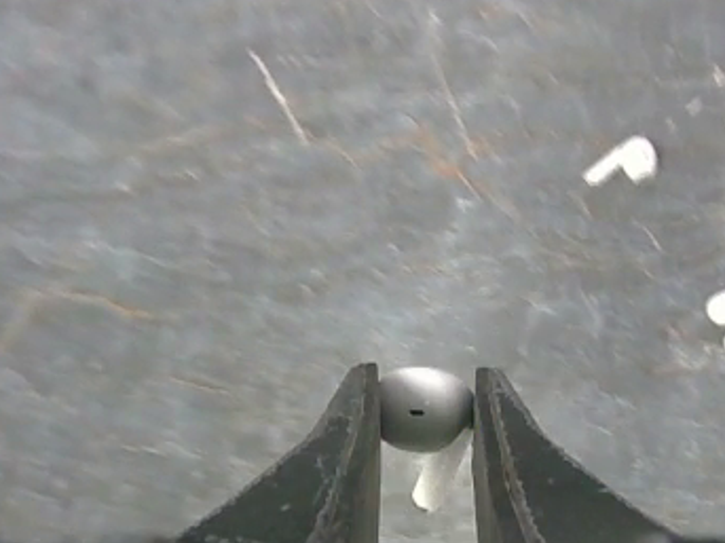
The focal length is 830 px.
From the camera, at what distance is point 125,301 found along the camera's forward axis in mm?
441

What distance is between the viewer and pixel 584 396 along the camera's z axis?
1.118 feet

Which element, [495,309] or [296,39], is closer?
[495,309]

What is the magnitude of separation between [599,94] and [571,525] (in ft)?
1.07

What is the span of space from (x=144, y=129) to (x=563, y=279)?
0.25 m

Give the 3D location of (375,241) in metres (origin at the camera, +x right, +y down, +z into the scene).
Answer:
(0.007, -0.014, 0.397)

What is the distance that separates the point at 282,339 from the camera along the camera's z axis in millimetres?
401

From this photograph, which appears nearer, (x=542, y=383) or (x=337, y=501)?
(x=337, y=501)

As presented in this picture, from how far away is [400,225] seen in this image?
0.39m

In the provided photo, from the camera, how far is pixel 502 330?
362mm

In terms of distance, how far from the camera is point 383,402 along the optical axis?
0.14 metres

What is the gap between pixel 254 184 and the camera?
430 millimetres

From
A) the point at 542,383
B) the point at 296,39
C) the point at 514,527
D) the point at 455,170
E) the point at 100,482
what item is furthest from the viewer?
the point at 296,39

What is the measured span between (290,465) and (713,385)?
0.27m

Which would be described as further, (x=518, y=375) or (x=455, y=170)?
(x=455, y=170)

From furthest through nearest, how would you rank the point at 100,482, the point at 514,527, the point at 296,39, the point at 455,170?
the point at 296,39, the point at 100,482, the point at 455,170, the point at 514,527

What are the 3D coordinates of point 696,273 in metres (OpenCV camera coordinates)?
(0.141, 0.001, 0.337)

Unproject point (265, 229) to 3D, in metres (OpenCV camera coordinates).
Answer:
(-0.048, -0.021, 0.421)

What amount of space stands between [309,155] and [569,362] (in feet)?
0.55

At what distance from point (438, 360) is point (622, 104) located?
143 mm

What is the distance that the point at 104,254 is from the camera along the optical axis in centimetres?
45.3

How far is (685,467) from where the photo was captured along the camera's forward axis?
0.32m

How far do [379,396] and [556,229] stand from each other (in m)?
0.25
